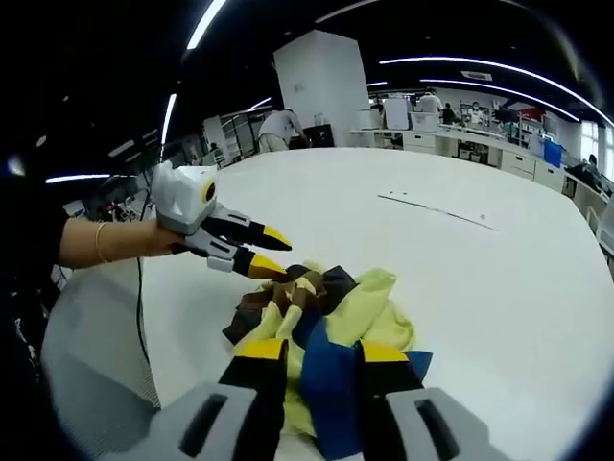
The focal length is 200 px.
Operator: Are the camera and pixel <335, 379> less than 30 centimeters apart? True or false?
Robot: true
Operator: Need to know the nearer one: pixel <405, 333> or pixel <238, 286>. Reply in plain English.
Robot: Between pixel <405, 333> and pixel <238, 286>, the one more in the foreground is pixel <405, 333>.
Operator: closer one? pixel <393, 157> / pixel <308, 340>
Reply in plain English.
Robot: Comparing pixel <393, 157> with pixel <308, 340>, the nearer to the camera is pixel <308, 340>.
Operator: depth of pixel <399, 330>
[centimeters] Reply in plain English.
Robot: The estimated depth of pixel <399, 330> from the camera is 18.0 centimeters.
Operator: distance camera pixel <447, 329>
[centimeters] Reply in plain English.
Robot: The scene depth at pixel <447, 329> is 17.2 centimeters.
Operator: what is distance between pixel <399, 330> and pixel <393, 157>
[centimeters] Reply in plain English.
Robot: Pixel <399, 330> and pixel <393, 157> are 85.3 centimeters apart.
